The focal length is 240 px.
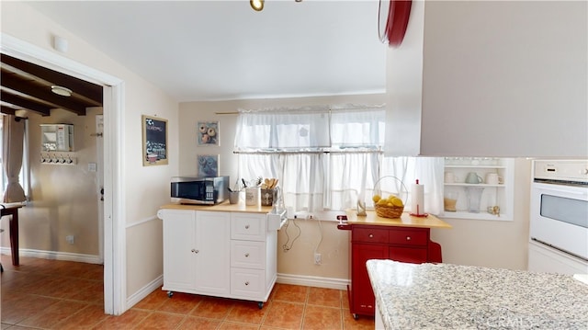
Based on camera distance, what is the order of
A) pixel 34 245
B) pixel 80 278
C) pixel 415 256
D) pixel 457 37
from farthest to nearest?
pixel 34 245 > pixel 80 278 > pixel 415 256 > pixel 457 37

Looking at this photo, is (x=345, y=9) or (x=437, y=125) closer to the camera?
(x=437, y=125)

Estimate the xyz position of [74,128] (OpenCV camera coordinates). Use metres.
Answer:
(-2.80, -0.47, 3.02)

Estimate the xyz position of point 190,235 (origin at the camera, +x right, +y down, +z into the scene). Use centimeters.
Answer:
(-98, 67, 224)

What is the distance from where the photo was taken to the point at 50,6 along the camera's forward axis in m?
1.46

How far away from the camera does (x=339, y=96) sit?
2.50 m

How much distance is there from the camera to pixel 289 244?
259 centimetres

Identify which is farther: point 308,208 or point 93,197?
point 93,197

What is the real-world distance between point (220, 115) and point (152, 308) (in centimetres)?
201

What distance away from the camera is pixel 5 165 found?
297 cm

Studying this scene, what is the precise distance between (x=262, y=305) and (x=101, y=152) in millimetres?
2667

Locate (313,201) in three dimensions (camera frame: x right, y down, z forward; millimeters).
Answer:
(209, 389, 2508)

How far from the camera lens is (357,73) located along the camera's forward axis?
6.84ft

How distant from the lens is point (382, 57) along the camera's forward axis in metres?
1.86

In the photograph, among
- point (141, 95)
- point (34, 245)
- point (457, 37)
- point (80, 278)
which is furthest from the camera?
point (34, 245)

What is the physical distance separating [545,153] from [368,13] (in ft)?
4.60

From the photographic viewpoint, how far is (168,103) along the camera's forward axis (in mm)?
2639

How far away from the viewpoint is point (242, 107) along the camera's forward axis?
2672 mm

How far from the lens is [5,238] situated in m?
3.29

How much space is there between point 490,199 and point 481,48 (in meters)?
2.63

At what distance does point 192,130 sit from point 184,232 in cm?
117

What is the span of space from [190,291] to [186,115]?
1888 mm
